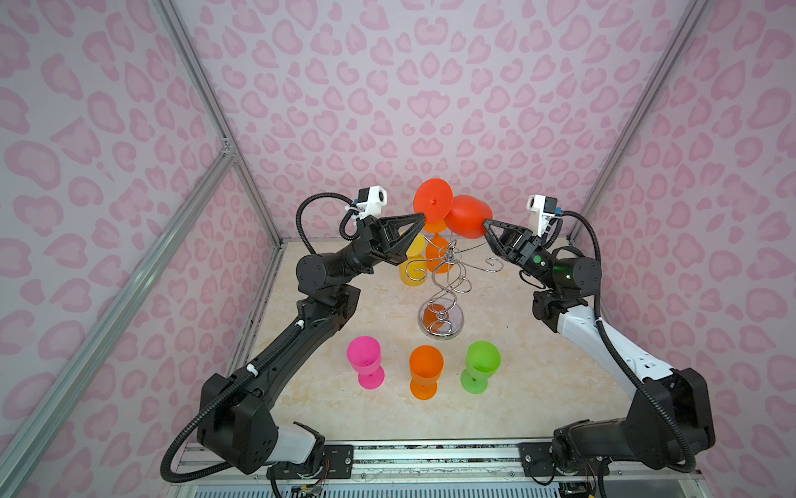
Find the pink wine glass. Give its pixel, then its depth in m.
(364, 353), 0.792 m
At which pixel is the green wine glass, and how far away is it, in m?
(484, 360), 0.807 m
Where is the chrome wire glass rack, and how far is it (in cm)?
(441, 318), 98.4 cm
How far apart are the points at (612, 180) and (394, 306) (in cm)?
83.6
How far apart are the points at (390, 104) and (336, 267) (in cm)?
60.3
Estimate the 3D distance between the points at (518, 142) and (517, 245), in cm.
54.5
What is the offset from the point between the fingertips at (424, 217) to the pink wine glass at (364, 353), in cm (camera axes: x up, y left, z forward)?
-30.5, 14.0, 27.2
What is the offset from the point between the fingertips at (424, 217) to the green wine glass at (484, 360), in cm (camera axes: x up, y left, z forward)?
-32.7, -16.9, 28.6
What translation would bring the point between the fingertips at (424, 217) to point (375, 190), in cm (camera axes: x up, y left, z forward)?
5.5, 8.7, 4.1
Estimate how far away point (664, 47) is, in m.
0.774
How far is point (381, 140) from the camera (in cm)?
96.6
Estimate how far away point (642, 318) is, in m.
0.922
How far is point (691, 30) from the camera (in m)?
0.719
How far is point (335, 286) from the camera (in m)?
0.534
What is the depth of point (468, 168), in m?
1.038
